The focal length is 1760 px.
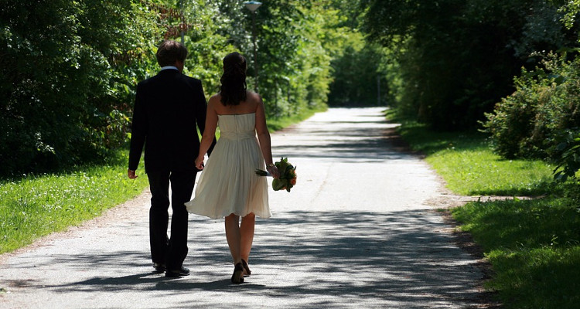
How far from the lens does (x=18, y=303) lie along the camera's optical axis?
12414 millimetres

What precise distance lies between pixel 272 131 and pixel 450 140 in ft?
75.5

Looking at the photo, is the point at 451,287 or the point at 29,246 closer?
the point at 451,287

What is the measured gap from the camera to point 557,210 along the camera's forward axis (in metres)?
21.9

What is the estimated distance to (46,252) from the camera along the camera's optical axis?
17250mm

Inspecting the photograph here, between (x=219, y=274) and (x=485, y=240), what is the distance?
4.40 m

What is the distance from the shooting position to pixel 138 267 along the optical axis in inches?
620

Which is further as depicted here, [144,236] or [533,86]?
[533,86]

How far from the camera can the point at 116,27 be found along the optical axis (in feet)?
112

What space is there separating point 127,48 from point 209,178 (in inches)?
828

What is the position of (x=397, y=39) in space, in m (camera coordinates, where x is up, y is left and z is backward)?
(4.70, -4.35, -71.56)

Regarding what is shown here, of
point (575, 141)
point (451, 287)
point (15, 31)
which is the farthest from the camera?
point (15, 31)

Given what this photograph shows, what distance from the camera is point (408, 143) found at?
61406 mm

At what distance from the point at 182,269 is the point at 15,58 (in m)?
16.1

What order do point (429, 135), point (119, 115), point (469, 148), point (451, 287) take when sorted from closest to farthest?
point (451, 287)
point (119, 115)
point (469, 148)
point (429, 135)

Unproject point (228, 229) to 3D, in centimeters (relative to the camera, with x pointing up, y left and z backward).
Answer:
(-62, 51, -1462)

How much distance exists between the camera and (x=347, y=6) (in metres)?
71.7

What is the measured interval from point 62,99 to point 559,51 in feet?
52.3

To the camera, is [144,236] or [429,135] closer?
[144,236]

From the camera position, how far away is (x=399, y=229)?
70.2 feet

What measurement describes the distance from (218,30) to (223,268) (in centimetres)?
5899

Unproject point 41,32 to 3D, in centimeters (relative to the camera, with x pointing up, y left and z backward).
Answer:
(212, 429, -3042)

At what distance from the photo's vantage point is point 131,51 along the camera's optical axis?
38750 mm
